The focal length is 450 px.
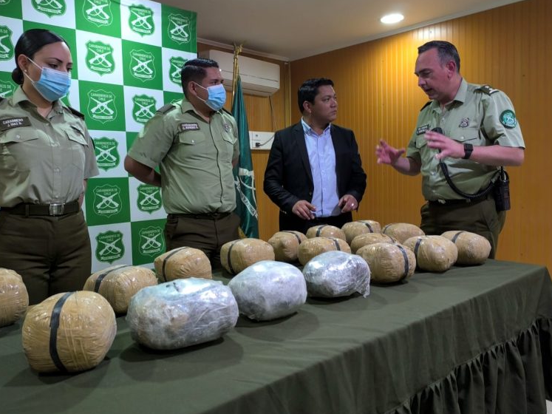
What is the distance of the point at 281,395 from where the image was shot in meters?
0.77

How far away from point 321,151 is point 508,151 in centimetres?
106

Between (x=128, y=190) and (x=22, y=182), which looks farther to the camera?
(x=128, y=190)

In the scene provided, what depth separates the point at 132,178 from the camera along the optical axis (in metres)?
3.18

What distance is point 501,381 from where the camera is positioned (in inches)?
53.4

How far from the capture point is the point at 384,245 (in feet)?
4.45

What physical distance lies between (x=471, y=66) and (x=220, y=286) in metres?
4.10

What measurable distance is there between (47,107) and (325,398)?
1552 millimetres

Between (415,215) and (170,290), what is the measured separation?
4.21m

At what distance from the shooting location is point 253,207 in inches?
153

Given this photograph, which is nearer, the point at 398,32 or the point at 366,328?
the point at 366,328

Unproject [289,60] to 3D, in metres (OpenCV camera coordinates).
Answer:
(0.17, -1.93, 5.94)

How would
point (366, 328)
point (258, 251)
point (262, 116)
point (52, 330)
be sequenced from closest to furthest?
point (52, 330) < point (366, 328) < point (258, 251) < point (262, 116)

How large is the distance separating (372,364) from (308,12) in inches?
152

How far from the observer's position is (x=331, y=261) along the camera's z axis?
3.96 ft

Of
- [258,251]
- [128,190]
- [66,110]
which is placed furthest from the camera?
[128,190]

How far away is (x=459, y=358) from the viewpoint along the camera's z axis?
3.93 ft

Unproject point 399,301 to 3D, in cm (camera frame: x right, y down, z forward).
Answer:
(33, 25, 121)

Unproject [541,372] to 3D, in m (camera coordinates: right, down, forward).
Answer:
(0.86, 0.54, 1.51)

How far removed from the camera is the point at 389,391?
3.23 feet

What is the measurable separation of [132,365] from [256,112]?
499 centimetres

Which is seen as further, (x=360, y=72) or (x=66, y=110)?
(x=360, y=72)

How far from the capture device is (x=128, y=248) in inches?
126
